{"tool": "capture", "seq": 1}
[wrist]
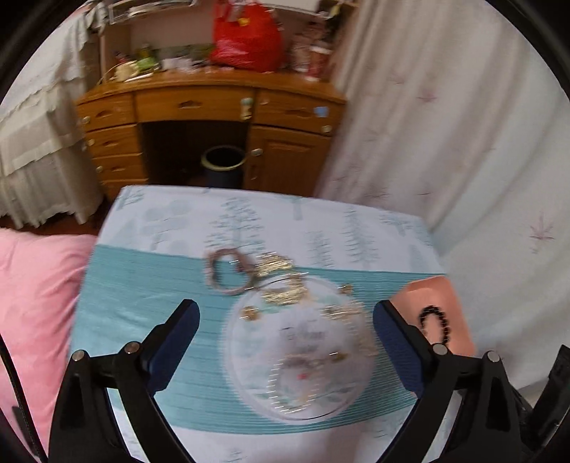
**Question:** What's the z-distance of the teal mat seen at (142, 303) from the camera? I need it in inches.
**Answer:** Around 9.4 in.

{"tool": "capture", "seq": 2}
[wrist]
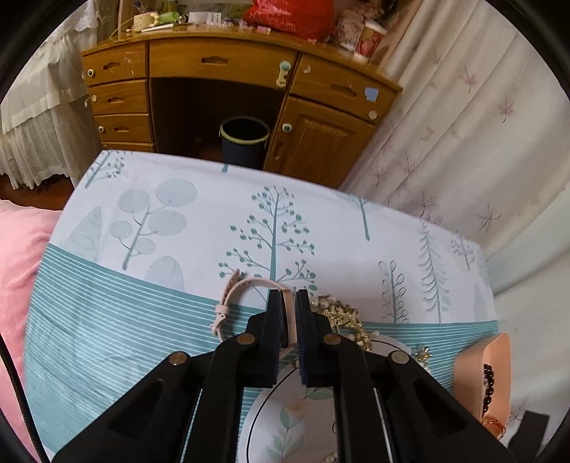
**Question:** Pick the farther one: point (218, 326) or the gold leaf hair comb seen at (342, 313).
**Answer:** The gold leaf hair comb seen at (342, 313).

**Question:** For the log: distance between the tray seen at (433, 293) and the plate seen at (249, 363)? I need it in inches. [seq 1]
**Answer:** Around 13.6 in.

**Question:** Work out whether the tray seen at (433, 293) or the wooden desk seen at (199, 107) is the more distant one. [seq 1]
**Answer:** The wooden desk.

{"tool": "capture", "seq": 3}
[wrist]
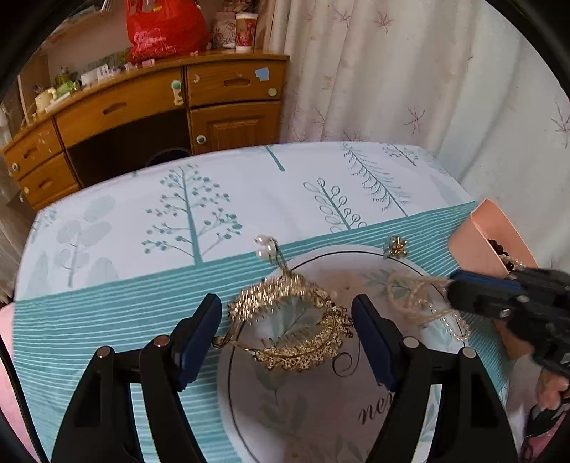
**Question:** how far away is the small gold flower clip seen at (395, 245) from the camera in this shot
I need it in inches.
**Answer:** Around 6.6 in.

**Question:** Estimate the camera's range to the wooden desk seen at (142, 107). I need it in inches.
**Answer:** Around 19.5 in.

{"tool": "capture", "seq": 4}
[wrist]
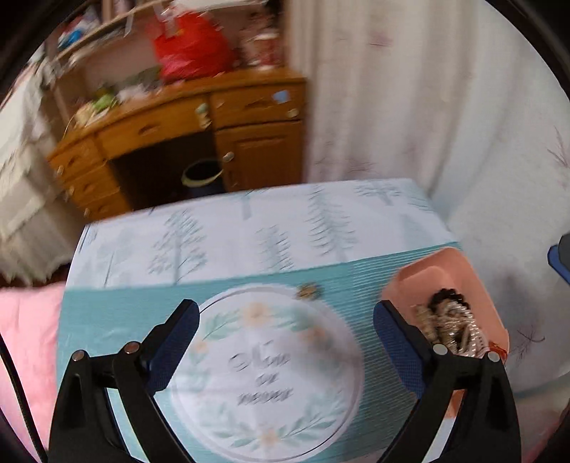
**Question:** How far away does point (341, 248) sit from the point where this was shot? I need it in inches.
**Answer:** Around 11.0 in.

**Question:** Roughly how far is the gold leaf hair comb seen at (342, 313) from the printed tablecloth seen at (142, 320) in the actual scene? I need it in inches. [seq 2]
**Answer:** Around 6.5 in.

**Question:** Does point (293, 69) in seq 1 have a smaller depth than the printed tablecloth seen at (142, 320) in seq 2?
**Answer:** No.

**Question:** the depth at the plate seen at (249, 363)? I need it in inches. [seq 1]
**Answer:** Around 9.1 in.

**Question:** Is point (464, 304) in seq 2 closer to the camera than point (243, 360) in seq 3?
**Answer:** No.

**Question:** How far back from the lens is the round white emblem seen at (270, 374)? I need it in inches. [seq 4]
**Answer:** Around 7.5 in.

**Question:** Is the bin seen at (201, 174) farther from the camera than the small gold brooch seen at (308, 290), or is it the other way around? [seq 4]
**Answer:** The bin.

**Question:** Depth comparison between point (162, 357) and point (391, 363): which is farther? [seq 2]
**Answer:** Point (162, 357).

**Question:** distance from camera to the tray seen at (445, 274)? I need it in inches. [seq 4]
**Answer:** Around 9.8 in.

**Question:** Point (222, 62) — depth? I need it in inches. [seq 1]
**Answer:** Around 26.9 in.

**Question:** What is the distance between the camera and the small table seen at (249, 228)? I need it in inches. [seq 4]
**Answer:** Around 11.8 in.

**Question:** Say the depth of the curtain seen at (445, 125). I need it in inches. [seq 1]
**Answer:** Around 14.6 in.

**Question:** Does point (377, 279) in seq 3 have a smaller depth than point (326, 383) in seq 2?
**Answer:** No.

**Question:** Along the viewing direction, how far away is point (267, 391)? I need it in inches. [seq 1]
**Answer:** Around 8.5 in.

